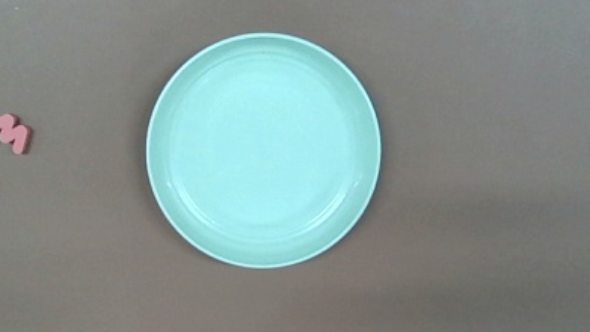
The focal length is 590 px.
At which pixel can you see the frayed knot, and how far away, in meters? I can't spot any frayed knot.
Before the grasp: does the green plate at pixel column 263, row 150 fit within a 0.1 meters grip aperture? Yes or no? no
